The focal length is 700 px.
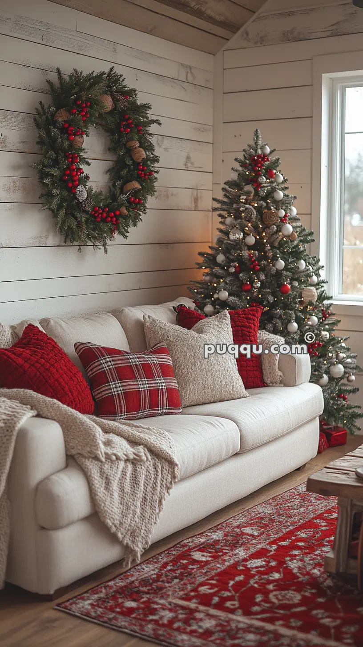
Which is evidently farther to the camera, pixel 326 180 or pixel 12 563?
pixel 326 180

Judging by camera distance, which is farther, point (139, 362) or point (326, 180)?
point (326, 180)

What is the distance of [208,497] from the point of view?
2.97 meters

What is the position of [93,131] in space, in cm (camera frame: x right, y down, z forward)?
(-48, -106, 385)

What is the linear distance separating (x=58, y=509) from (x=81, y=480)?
14 centimetres

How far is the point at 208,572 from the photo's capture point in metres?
2.54

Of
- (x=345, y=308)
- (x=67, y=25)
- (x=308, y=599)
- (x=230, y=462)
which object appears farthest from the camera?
(x=345, y=308)

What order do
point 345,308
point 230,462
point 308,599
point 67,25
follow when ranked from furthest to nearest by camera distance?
point 345,308
point 67,25
point 230,462
point 308,599

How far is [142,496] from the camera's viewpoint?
8.30 ft

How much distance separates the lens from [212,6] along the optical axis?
438cm

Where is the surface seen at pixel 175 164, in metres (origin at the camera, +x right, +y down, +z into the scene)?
(-0.04, -1.05, 4.59)

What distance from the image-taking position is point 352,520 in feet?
8.19

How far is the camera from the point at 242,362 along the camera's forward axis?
3.74 m

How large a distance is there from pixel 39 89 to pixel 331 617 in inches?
108

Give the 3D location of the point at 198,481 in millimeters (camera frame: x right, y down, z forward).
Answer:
(69, 652, 2887)

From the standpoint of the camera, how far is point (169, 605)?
7.52 feet

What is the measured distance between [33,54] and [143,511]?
230cm

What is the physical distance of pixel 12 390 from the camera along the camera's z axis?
260 cm

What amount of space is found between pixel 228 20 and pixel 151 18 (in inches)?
27.5

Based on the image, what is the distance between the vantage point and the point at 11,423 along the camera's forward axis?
2.33 m

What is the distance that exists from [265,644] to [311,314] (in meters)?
2.44

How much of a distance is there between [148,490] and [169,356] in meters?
0.93

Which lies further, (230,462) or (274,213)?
(274,213)
